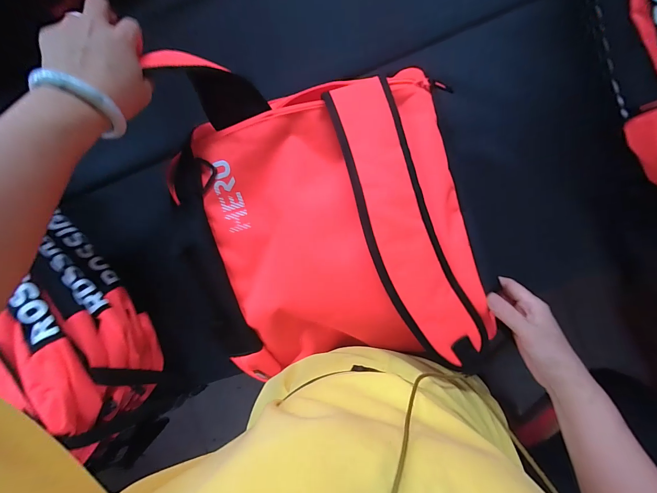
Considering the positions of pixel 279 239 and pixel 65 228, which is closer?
pixel 279 239

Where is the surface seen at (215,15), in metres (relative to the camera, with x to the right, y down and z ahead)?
(-0.185, -0.379, 0.505)

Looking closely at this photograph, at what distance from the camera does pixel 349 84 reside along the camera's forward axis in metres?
0.373

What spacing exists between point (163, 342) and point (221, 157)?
1.271 feet

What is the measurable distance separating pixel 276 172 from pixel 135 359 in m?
0.387

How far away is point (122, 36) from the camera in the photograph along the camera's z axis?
30.4cm

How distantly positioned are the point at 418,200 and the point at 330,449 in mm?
261

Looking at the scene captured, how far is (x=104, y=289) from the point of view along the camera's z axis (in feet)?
1.661

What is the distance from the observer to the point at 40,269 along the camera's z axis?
1.505 ft

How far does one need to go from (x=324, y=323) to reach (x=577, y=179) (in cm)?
47.1

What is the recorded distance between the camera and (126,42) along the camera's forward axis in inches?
12.06

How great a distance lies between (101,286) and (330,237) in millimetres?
394

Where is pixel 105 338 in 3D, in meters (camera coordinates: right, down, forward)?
(-0.342, 0.142, 0.472)

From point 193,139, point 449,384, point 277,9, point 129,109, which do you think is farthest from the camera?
point 277,9

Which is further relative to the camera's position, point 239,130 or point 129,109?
point 239,130

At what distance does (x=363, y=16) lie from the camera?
0.528 m

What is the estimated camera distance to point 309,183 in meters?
0.405

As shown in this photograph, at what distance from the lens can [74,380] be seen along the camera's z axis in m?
0.432

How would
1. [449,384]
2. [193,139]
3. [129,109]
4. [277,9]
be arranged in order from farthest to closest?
[277,9], [193,139], [449,384], [129,109]

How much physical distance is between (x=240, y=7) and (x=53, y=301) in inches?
21.48

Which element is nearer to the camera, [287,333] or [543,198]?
[287,333]

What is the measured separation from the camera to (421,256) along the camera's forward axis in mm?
354

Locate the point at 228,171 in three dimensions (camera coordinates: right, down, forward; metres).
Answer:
(-0.137, -0.102, 0.420)
